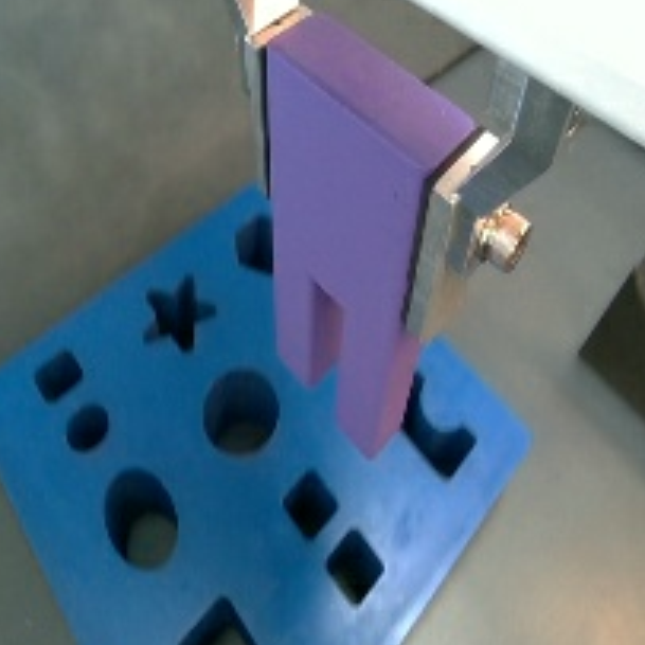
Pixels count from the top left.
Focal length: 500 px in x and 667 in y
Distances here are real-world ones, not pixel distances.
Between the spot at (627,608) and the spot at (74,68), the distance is 43.7 cm.
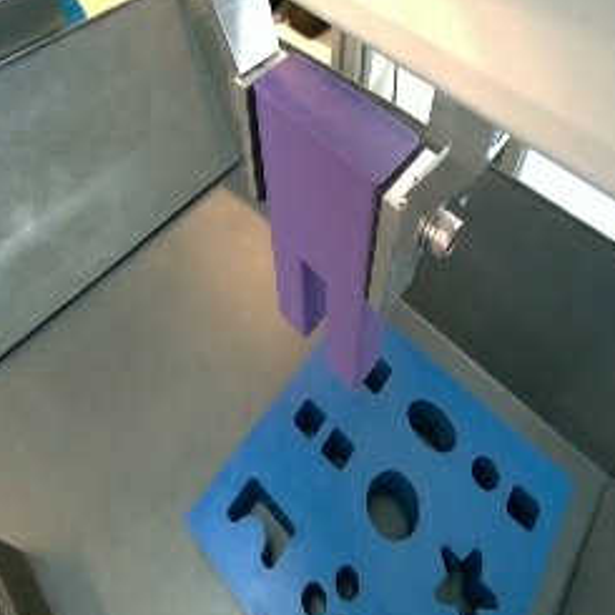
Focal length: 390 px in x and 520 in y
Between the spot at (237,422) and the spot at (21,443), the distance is 22.1 cm.
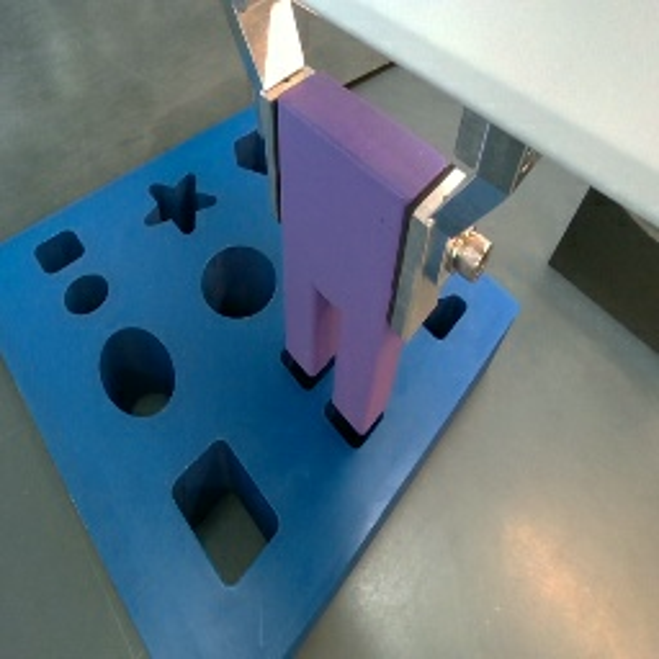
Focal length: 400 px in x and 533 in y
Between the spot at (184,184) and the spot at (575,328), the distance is 29.7 cm.
